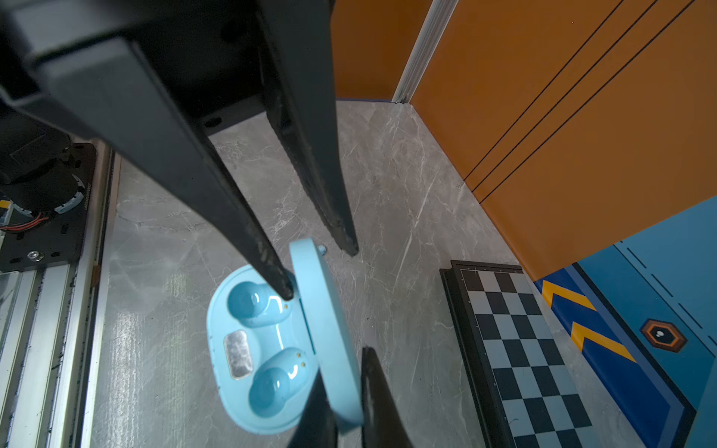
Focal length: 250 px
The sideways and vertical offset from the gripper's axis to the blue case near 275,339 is 2.7 cm to the left and 0.7 cm up.
